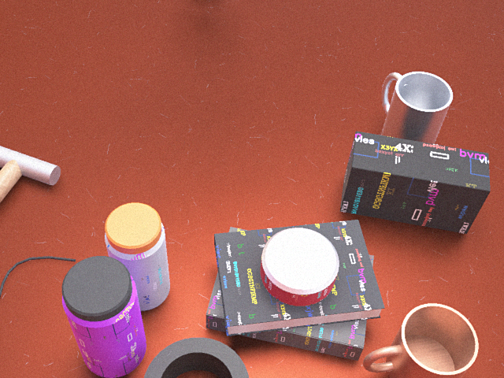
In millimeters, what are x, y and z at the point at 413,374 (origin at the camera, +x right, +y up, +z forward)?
(168, -193, 680)

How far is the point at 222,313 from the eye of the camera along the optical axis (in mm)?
731

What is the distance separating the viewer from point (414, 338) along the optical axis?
0.757m

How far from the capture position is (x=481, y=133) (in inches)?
38.10

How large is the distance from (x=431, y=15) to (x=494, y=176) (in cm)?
35.9

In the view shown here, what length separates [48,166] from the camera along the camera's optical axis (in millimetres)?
857

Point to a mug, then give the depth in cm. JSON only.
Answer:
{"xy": [418, 96], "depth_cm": 91.1}

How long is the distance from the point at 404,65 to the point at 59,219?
1.926ft

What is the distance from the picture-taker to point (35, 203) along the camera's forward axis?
85.2 centimetres

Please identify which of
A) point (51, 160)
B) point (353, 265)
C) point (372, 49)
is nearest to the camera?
point (353, 265)

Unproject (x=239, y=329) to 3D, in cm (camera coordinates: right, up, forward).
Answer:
(-1.3, -15.3, 71.0)

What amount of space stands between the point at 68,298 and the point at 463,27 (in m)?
0.831

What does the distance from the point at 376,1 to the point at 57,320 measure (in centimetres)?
76.7

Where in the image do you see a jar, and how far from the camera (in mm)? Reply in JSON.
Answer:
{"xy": [140, 250], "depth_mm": 664}

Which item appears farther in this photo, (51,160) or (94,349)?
(51,160)

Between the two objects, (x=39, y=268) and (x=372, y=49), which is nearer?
(x=39, y=268)

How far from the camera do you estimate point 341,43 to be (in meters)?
1.077

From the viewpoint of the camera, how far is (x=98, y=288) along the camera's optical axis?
0.614 m

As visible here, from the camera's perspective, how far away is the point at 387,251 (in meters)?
0.833
